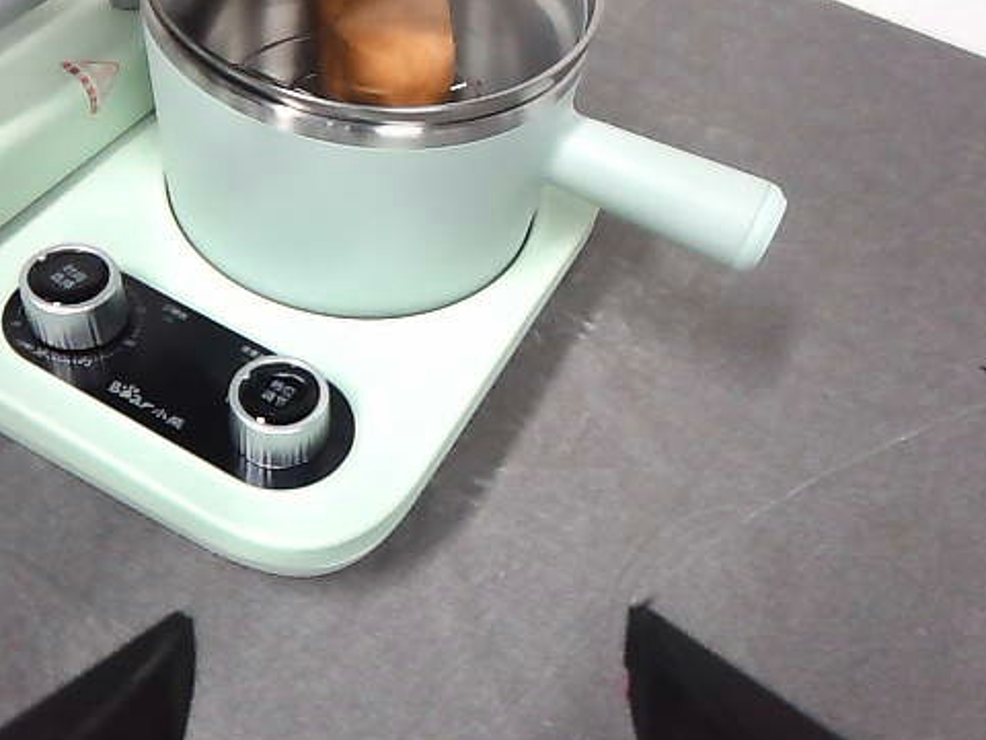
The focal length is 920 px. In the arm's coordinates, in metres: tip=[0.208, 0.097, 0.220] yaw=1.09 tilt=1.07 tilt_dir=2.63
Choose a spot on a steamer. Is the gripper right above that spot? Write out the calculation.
Steamer: at (352, 194)
Going straight down, the gripper lands: below the image
Gap right in the image ≈ -0.016 m
Gap up in the image ≈ 0.190 m
Image right, in the arm's axes = (cos(yaw), sin(yaw)) = (cos(1.09), sin(1.09)) = (0.462, 0.887)
Image up, in the arm's axes = (-sin(yaw), cos(yaw)) = (-0.887, 0.462)
Move = gap right × image right + gap up × image up = -0.016 × (0.462, 0.887) + 0.190 × (-0.887, 0.462) = (-0.176, 0.074) m
Goal = tip + move = (0.208, 0.097) + (-0.176, 0.074) = (0.032, 0.171) m
Length of the move = √((-0.176)² + 0.074²) = 0.191 m
Lined up (within 0.02 m)? 0.191 ≥ 0.02, so no
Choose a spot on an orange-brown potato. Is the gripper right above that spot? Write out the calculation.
Orange-brown potato: at (376, 21)
Going straight down, the gripper lands: below the image
Gap right in the image ≈ -0.011 m
Gap up in the image ≈ 0.253 m
Image right, in the arm's axes = (cos(yaw), sin(yaw)) = (cos(1.09), sin(1.09)) = (0.462, 0.887)
Image up, in the arm's axes = (-sin(yaw), cos(yaw)) = (-0.887, 0.462)
Move = gap right × image right + gap up × image up = -0.011 × (0.462, 0.887) + 0.253 × (-0.887, 0.462) = (-0.229, 0.107) m
Goal = tip + move = (0.208, 0.097) + (-0.229, 0.107) = (-0.021, 0.204) m
Length of the move = √((-0.229)² + 0.107²) = 0.253 m
Lined up (within 0.02 m)? 0.253 ≥ 0.02, so no
